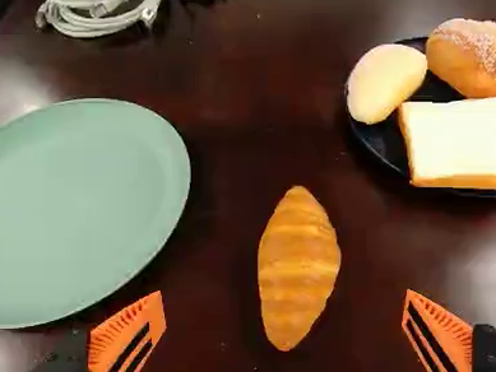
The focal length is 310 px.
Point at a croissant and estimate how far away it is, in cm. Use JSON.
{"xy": [299, 269], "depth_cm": 22.7}
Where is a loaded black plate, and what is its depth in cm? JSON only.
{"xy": [376, 139], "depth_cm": 33.1}
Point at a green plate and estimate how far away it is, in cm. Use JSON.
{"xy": [52, 213], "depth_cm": 29.5}
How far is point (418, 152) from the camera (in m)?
0.29
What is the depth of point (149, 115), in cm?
33.9
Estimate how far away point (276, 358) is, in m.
0.24
